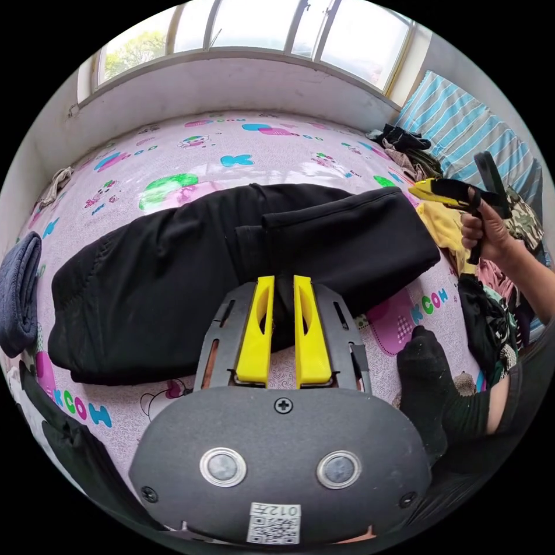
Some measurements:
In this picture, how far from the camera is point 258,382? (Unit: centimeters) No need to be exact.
6 centimeters.
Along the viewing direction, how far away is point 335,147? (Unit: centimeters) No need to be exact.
63 centimeters.
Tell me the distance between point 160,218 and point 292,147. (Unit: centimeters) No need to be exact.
59 centimeters.
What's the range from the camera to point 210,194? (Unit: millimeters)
233 millimeters.
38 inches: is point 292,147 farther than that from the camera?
No.
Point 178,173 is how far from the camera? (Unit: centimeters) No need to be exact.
36 centimeters.
